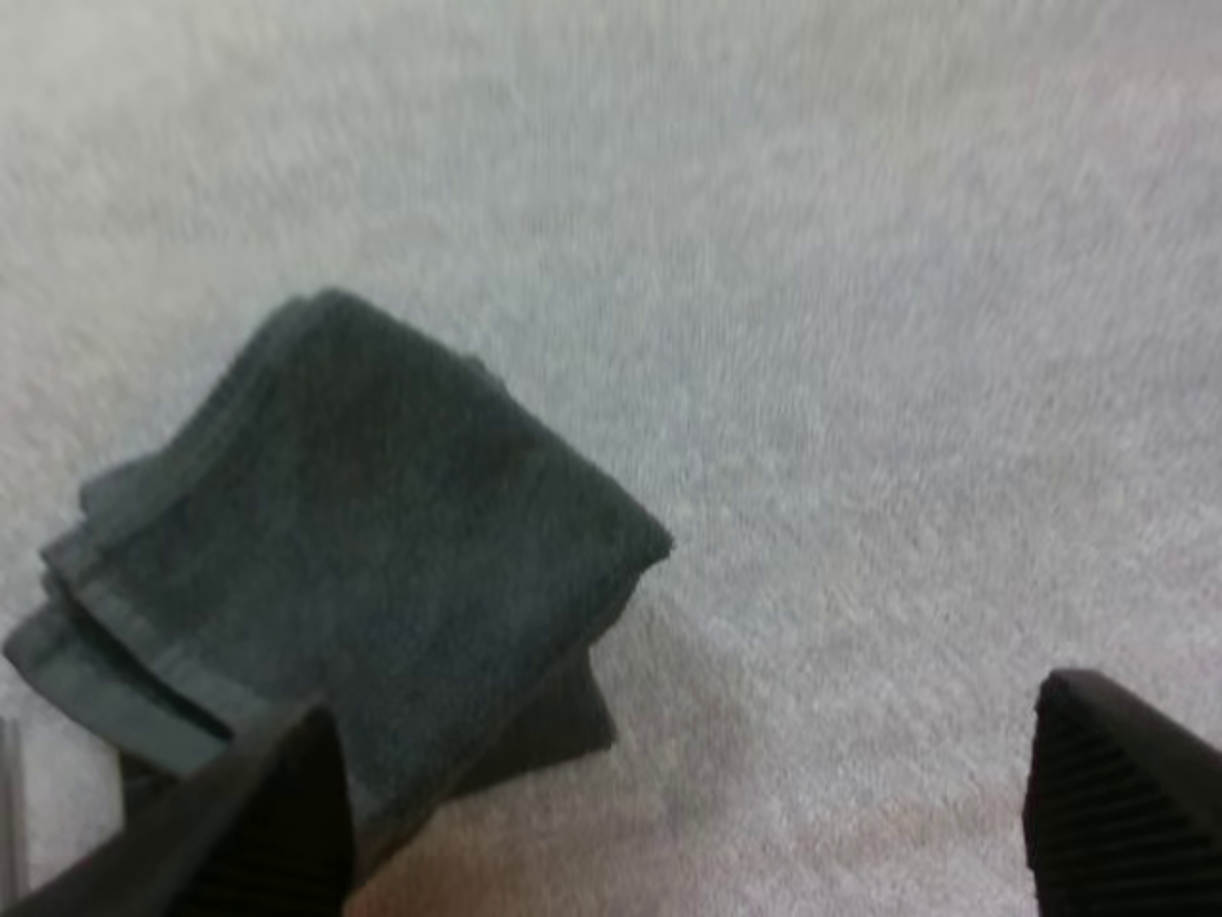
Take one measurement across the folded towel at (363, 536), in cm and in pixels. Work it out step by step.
Real size: about 14.8 cm
Endpoints: (163, 766), (499, 382)
Size in the image = sqrt((499 - 163)^2 + (766 - 382)^2) = 510 px
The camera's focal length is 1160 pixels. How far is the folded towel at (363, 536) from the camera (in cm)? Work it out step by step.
Depth = focal length * real size / size in the image = 1160 * 14.8 / 510 = 33.7 cm
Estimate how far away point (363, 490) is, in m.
0.36
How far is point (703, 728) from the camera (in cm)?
37.1
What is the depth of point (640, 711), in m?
0.37
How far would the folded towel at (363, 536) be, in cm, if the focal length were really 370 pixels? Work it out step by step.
Depth = focal length * real size / size in the image = 370 * 14.8 / 510 = 10.7 cm
